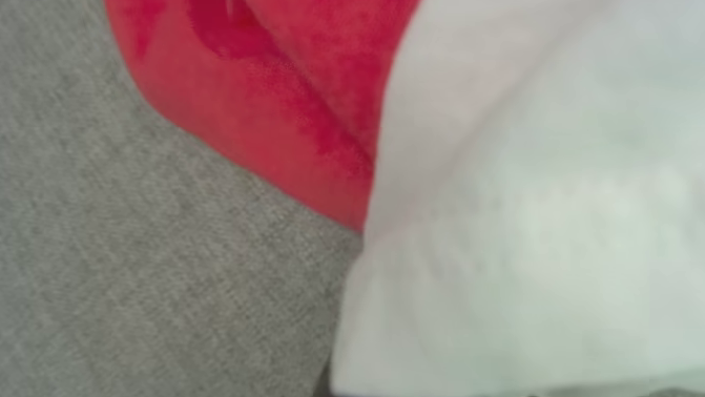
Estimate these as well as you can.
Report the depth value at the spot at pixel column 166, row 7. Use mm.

Roughly 98 millimetres from the viewpoint.

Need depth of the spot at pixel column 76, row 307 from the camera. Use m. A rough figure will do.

0.11 metres or so.

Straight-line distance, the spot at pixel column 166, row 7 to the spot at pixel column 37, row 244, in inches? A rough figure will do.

They're about 2 inches apart.

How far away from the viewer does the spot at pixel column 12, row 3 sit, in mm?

About 116 millimetres.

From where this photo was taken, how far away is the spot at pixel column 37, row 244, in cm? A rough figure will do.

The spot at pixel column 37, row 244 sits about 11 centimetres away.

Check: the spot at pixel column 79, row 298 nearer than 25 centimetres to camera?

yes

